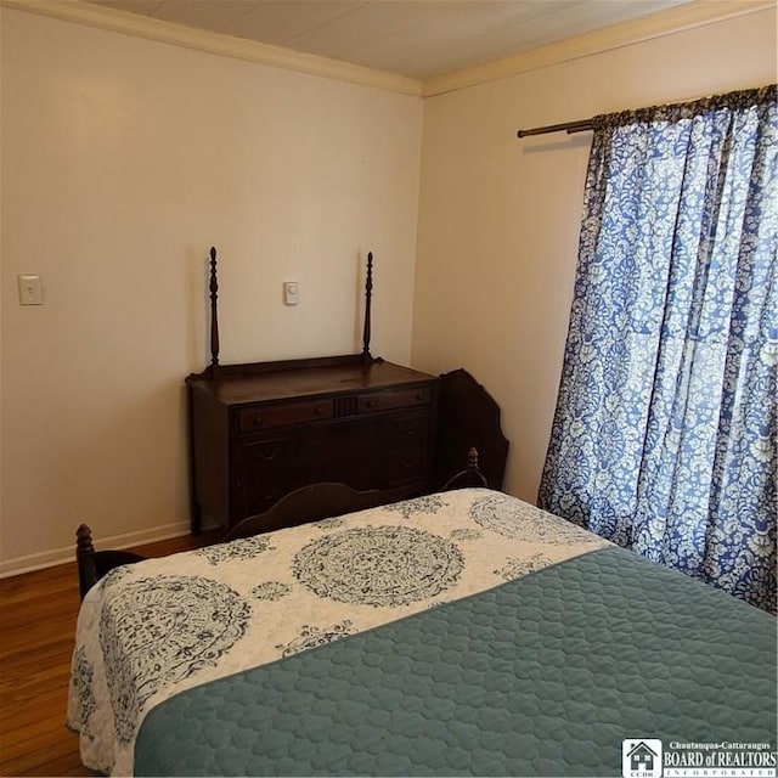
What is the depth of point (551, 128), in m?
2.65
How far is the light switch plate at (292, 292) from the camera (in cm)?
317.0
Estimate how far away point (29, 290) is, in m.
2.53
